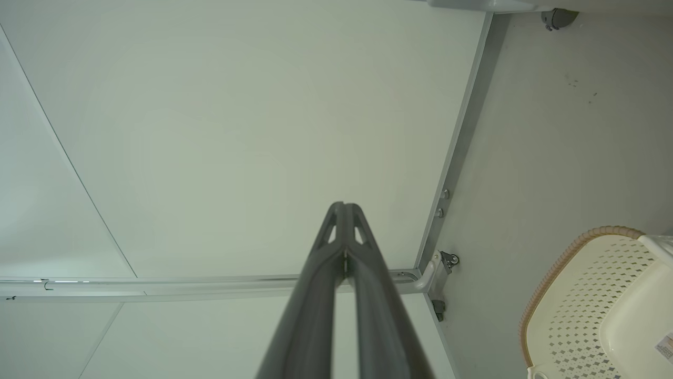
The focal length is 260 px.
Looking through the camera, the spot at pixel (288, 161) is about 80.0 cm away.
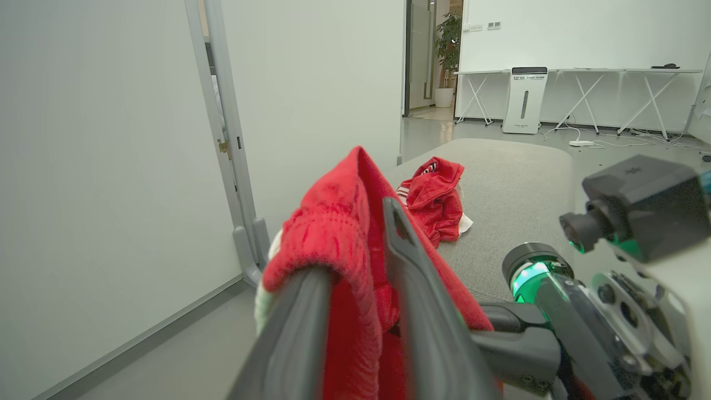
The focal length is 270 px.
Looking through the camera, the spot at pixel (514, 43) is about 310.4 cm away.
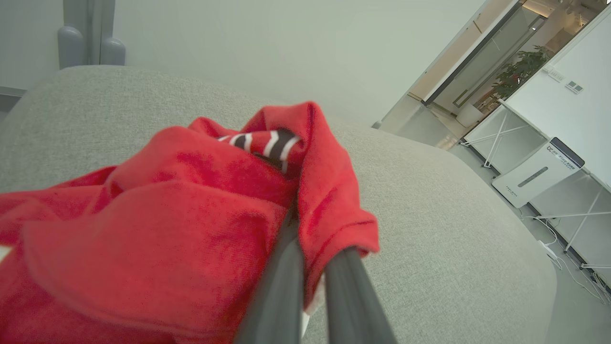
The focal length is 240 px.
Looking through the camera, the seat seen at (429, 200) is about 37.2 cm away.
